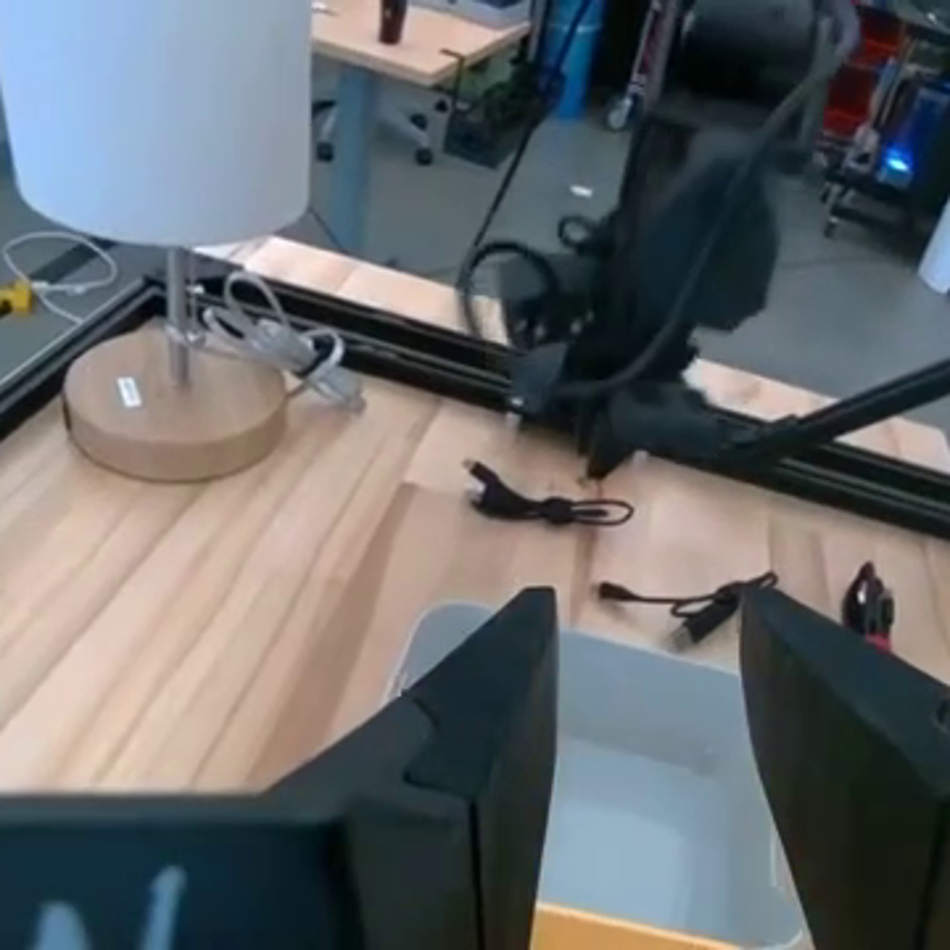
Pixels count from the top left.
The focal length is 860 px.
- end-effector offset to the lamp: 216 mm left / 95 mm up / 355 mm forward
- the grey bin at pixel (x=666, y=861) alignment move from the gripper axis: 35 mm right / 276 mm down
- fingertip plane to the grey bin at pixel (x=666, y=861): 248 mm
